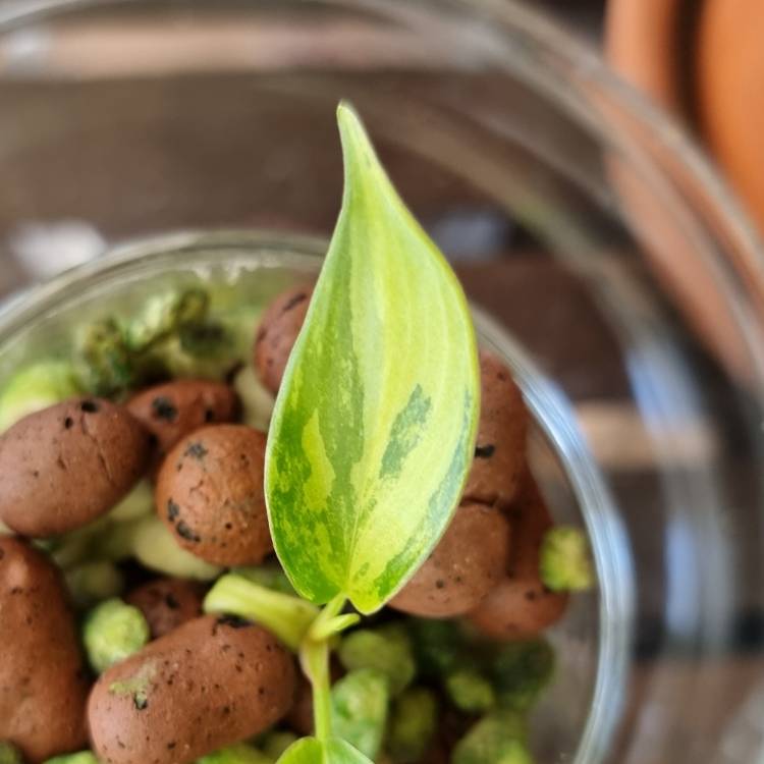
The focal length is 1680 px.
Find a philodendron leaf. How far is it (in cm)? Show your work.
Position in the image: (372, 401)
Endpoints: (356, 116), (356, 605)
Apparent size = 605 − 116 = 489 px
Real size ≈ 4.4 cm
Depth = focal length × real size ÷ apparent size = 1680 × 4.4 ÷ 489 = 15.1 cm
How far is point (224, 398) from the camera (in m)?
0.18
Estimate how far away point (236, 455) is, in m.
0.17
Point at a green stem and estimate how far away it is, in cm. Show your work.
Position in the image: (321, 663)
Endpoints: (318, 738), (328, 602)
Apparent size = √((328 − 318)² + (738 − 602)²) = 136 px
Real size ≈ 1.4 cm
Depth = focal length × real size ÷ apparent size = 1680 × 1.4 ÷ 136 = 17.3 cm
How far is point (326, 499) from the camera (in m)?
0.15
